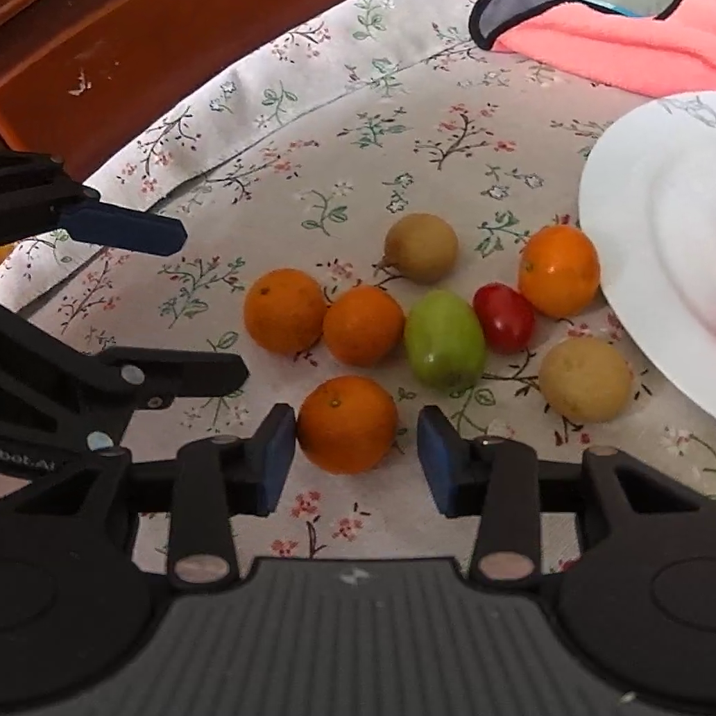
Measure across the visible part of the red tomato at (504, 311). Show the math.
Real size ≈ 2.5 cm
Edge pixels: (493, 283), (519, 349)
Apparent size = √((519 - 493)² + (349 - 283)²) = 71 px
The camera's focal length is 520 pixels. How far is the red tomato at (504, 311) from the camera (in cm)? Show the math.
Distance from the camera = focal length · real size / apparent size = 520 · 2.5 / 71 = 18.3 cm
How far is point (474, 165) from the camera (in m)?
0.242
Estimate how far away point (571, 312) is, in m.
0.168
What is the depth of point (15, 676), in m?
0.032
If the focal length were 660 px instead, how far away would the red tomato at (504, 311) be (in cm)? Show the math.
Distance from the camera = focal length · real size / apparent size = 660 · 2.5 / 71 = 23.2 cm
